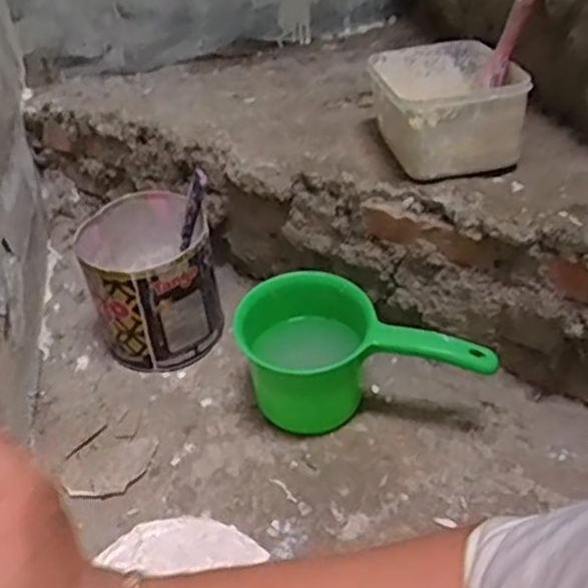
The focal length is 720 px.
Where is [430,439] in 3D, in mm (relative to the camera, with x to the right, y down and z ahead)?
(136, 145, 723)

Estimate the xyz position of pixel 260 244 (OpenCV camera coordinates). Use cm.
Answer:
(-4.0, -5.9, 85.8)

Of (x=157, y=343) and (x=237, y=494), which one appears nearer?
(x=237, y=494)

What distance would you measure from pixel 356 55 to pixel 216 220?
332 millimetres

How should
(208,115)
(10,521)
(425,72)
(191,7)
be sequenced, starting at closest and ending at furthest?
1. (10,521)
2. (425,72)
3. (208,115)
4. (191,7)

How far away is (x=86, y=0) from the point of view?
3.205 feet

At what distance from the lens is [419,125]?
2.191 feet

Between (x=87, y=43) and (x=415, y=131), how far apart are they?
1.860 ft

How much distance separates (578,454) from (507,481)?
7.9 cm

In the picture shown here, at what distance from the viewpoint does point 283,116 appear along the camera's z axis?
35.36 inches

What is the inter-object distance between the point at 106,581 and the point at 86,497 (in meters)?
0.390

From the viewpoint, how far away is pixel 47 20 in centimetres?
97.5

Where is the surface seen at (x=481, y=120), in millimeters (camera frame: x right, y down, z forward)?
(176, -163, 670)

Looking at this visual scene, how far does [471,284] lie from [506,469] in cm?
17.7

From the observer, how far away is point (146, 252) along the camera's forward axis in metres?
0.881

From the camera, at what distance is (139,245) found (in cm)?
87.0

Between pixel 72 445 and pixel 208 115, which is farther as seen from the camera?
pixel 208 115

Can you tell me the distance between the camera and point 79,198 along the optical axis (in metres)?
1.026

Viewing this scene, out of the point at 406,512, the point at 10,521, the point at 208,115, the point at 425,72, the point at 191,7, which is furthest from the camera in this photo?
the point at 191,7

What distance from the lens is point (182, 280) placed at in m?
0.767

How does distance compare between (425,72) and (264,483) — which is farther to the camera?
(425,72)

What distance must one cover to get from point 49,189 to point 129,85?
187mm

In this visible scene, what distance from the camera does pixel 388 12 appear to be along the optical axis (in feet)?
3.564
